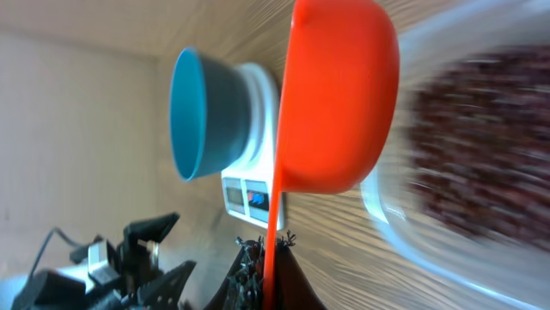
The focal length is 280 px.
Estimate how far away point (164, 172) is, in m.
0.96
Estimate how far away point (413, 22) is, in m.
0.20
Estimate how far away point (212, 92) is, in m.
0.29
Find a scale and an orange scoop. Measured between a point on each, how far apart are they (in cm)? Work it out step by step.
Scale: pixel (247, 176), depth ~ 38.4 cm
Orange scoop: pixel (340, 80), depth ~ 8.1 cm
Difference across the image ~ 7.6 cm
Depth difference = 38.4 - 8.1 = 30.3 cm
Straight-line distance = sqrt(difference across the image**2 + depth difference**2) = sqrt(7.6**2 + 30.3**2) = 31.2 cm
